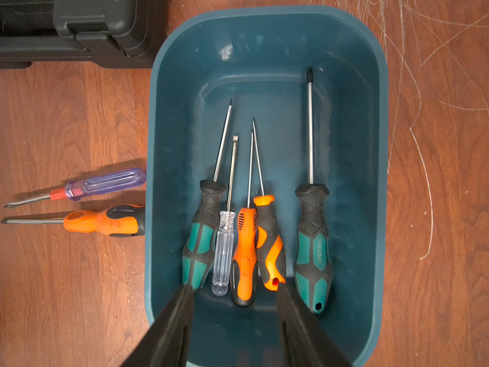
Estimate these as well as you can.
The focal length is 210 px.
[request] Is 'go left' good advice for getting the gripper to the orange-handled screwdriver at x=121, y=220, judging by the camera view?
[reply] yes
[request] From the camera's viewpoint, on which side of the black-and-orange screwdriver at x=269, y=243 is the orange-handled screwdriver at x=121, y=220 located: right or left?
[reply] left
